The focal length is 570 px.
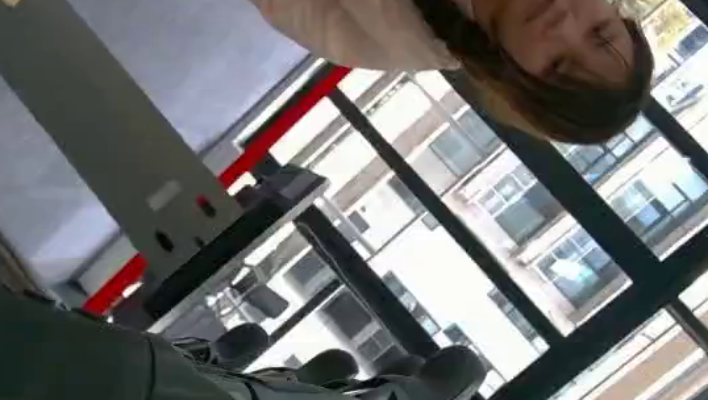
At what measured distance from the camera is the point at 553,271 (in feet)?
11.330

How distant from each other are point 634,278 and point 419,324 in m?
1.258

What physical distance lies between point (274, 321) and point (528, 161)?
1.891 metres

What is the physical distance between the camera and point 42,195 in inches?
91.07

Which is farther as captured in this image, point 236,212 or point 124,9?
point 124,9

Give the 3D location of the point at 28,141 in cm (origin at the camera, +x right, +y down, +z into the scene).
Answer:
(-116.7, -20.9, 198.9)

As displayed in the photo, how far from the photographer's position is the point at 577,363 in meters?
3.276

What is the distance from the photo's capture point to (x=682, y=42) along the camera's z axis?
3.428 m

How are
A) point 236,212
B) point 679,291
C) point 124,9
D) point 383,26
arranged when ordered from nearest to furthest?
point 383,26
point 236,212
point 124,9
point 679,291

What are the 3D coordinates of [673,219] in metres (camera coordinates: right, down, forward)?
(1.854, 0.114, 3.378)

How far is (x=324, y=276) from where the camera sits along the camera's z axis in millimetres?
3664

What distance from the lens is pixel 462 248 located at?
352.2 centimetres

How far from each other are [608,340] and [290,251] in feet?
6.482

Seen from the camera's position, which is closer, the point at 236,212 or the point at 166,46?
the point at 236,212

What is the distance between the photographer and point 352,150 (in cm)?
372.8

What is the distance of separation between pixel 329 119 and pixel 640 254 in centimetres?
203.9

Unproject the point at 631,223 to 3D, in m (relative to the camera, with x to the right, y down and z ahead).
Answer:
(1.627, 0.139, 3.410)

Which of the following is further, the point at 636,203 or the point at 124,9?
the point at 636,203

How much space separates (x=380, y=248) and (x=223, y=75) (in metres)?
1.494

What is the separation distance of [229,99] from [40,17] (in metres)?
1.883

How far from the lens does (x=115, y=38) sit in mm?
1964

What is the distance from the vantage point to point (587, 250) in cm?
343.7

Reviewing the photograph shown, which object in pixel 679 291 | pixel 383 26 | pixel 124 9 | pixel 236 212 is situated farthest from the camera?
pixel 679 291
